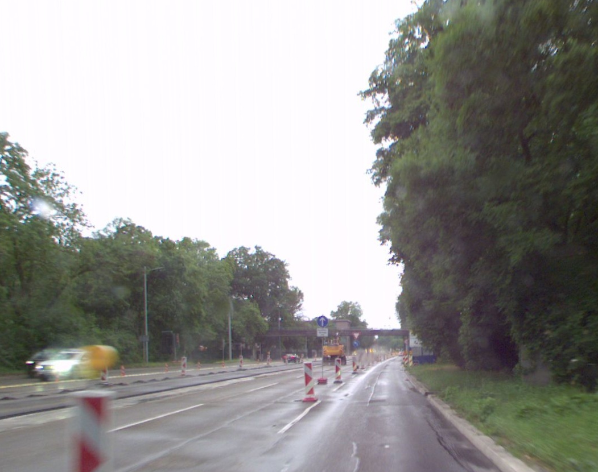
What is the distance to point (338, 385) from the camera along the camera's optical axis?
24.6m

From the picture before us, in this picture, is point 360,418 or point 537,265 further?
point 537,265

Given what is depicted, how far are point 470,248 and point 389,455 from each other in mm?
10359

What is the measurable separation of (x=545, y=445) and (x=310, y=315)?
72.5ft

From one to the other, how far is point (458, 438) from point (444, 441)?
503mm

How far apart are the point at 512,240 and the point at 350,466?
9241mm

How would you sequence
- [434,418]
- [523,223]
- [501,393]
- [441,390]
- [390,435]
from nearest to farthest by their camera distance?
[390,435] → [434,418] → [501,393] → [523,223] → [441,390]

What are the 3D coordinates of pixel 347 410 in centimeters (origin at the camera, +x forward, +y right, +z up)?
(1370, 131, -445)

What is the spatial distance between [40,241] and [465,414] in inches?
1392

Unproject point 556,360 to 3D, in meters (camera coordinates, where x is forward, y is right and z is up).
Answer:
(14.53, 7.39, -3.43)

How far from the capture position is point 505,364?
27.4 meters

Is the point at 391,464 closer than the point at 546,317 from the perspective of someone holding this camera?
Yes

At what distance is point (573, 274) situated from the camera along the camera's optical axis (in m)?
15.1

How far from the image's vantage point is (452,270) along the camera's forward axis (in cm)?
1709

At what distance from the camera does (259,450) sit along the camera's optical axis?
841 centimetres

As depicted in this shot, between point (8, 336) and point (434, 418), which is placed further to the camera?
point (8, 336)

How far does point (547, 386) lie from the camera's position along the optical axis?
12.9 meters

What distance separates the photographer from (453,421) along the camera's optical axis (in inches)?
423

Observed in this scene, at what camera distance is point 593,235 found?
15142 mm

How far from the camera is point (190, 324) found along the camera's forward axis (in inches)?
2747

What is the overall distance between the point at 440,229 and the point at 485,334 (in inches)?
316

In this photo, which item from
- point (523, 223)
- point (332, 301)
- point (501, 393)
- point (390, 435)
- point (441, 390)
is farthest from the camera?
point (332, 301)

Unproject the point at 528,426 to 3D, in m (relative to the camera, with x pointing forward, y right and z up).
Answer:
(7.58, 3.49, -2.78)
